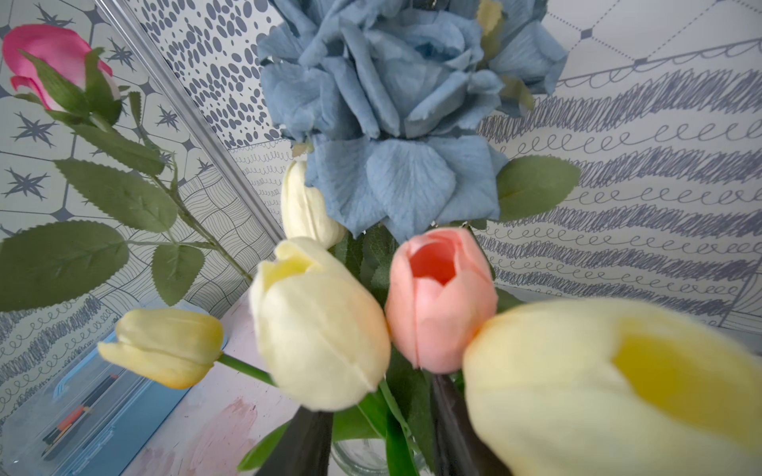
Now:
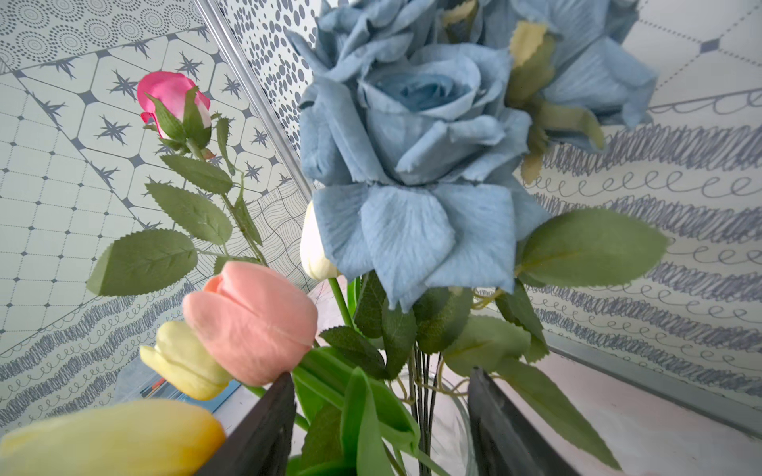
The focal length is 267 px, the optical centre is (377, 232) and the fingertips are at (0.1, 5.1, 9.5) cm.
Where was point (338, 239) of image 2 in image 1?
[344, 195]
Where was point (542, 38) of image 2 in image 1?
[500, 13]
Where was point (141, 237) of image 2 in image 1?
[45, 233]
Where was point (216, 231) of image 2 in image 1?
[156, 216]
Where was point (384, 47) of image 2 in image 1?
[384, 1]
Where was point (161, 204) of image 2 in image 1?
[79, 187]
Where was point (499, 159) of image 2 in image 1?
[485, 111]
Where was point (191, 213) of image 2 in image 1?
[120, 197]
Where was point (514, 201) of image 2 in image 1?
[489, 149]
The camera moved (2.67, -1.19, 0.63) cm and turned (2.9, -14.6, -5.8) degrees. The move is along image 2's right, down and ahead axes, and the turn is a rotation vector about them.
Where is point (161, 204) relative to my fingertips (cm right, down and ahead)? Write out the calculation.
In image 1: (79, 187)
Lens distortion: small
With the camera's turn undone = (79, 187) rotated by (-2.9, 14.6, 5.8) degrees = (205, 188)
Parallax in x = 205 − 161 = 44 px
Pixels from centre = 205 − 377 = -172 px
Depth = (focal length × move right − pixels from centre × move ahead) / parallax = (267 × 2.67 − (-172) × 0.63) / 44 = (712.89 − (-108.36)) / 44 = 821.25 / 44 = 18.7 cm
Right of the camera = (x − centre x) × depth / focal length = (161 − 377) × 18.7 / 267 = -15.1 cm
Down from the camera = (y − centre y) × depth / focal length = (204 − 232) × 18.7 / 267 = -2.0 cm
Offset = (right, down, depth) − fingertips = (-15.1, -2.0, 18.7) − (0.1, 5.1, 9.5) = (-15.2, -7.1, 9.2) cm
Between the fingers? no
